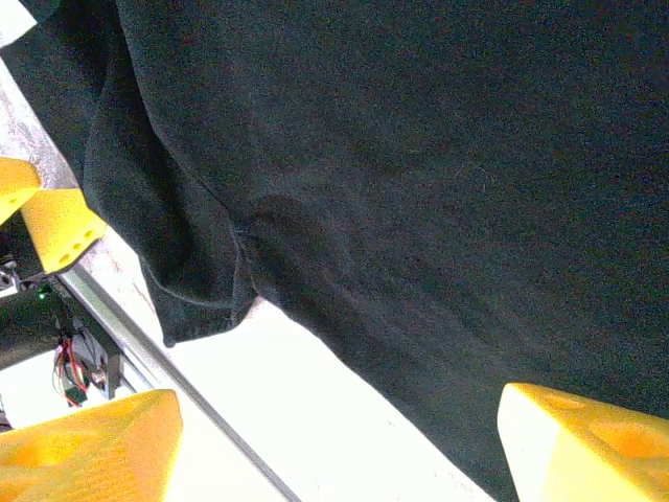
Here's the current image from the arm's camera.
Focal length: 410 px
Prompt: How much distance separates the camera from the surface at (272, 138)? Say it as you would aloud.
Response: six inches

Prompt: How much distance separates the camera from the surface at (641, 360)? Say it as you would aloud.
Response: four inches

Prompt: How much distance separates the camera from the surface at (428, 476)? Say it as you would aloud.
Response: six inches

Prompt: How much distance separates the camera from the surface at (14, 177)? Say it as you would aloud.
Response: eight inches

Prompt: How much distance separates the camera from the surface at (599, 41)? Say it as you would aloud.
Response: four inches

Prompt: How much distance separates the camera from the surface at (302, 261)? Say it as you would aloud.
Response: seven inches

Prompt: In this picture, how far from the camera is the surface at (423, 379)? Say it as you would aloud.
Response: six inches

